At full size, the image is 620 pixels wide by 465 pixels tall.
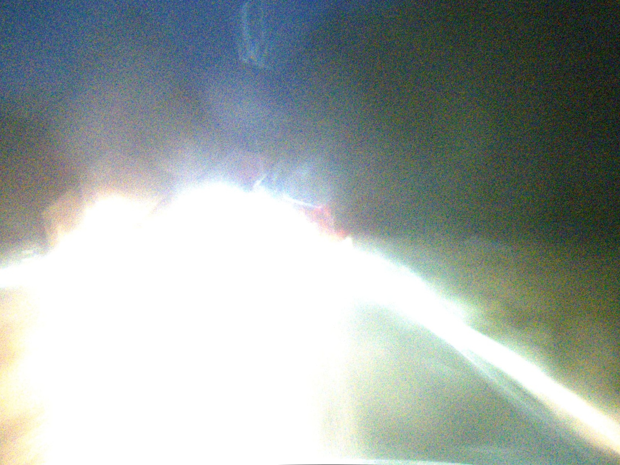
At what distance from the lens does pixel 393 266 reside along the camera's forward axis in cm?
2213

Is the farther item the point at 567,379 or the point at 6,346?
the point at 6,346

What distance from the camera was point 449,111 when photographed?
1115 inches

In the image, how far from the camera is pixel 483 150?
2926 cm

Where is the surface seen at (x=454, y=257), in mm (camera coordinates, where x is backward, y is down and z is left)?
(-26013, 976, -6062)

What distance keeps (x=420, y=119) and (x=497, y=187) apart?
809 centimetres

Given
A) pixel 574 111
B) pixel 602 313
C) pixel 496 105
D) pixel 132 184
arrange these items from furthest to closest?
pixel 132 184 > pixel 496 105 > pixel 574 111 > pixel 602 313

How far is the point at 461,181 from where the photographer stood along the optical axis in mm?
28821

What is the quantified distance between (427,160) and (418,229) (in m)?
6.72

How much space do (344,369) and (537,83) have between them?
13461 mm

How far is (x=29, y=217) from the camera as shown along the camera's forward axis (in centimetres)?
1325

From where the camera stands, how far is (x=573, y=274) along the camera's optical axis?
1466 cm

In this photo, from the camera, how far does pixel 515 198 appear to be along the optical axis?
75.2 ft

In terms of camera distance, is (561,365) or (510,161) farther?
(510,161)

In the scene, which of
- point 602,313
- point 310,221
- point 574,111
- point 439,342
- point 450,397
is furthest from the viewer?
point 310,221

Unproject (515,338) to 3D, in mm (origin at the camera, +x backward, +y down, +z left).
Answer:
(-7979, 1294, -2637)

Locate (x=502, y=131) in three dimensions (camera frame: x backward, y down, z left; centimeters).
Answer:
(-2235, -346, -693)

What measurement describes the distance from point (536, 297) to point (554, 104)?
8.28 meters

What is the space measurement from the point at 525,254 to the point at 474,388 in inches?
617

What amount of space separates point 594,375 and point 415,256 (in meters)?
21.7

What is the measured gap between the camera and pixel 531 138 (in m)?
23.2

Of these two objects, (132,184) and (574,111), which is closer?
(574,111)

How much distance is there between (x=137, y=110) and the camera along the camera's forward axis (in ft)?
137
